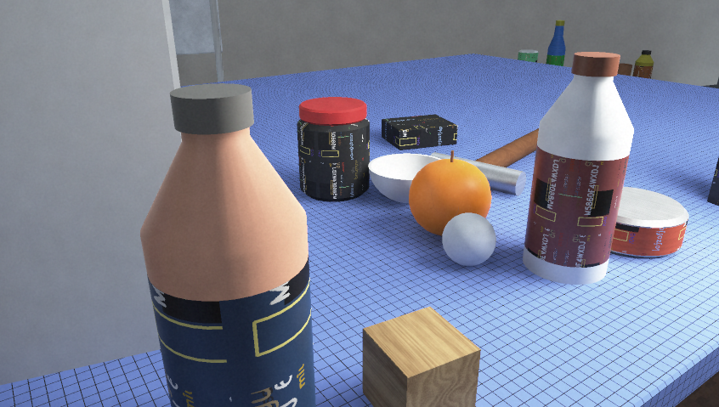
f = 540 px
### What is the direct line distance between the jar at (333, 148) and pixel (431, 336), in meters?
About 0.291 metres, straight-line.

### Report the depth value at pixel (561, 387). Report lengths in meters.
About 0.309 metres.

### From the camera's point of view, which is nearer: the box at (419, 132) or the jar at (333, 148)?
The jar is nearer.

